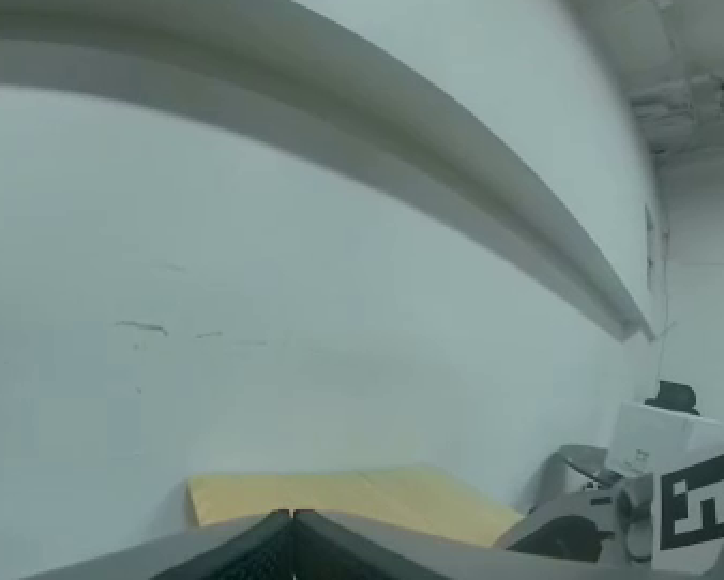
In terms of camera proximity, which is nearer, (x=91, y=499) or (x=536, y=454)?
(x=91, y=499)

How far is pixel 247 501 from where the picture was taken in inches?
15.65

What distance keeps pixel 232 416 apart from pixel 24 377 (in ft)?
1.10

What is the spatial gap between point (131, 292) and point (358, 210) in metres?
0.44

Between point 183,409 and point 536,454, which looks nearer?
point 183,409

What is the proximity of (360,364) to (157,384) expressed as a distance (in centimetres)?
38.8

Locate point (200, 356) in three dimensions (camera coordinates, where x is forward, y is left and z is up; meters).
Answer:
(0.455, 0.251, -0.099)

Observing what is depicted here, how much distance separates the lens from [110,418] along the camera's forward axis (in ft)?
1.18

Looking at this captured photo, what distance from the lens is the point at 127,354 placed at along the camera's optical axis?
1.268 feet

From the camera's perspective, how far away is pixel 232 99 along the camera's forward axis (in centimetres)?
51.3

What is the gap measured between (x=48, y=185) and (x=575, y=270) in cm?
169.1

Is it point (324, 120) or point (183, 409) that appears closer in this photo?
point (183, 409)

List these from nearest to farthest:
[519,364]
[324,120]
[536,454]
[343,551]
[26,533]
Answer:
[343,551] → [26,533] → [324,120] → [519,364] → [536,454]

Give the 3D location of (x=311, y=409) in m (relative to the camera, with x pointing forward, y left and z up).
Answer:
(0.572, 0.090, -0.224)

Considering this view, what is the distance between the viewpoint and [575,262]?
4.233 feet

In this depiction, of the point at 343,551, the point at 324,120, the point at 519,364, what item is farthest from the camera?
the point at 519,364

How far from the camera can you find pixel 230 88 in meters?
0.51

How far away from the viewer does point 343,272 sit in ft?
2.06

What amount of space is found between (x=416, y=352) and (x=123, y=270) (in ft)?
2.00

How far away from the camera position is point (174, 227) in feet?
1.46

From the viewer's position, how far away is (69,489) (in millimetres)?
300

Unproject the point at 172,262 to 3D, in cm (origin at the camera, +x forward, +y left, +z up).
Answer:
(44.0, 28.2, 5.3)

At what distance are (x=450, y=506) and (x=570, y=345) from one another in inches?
42.47
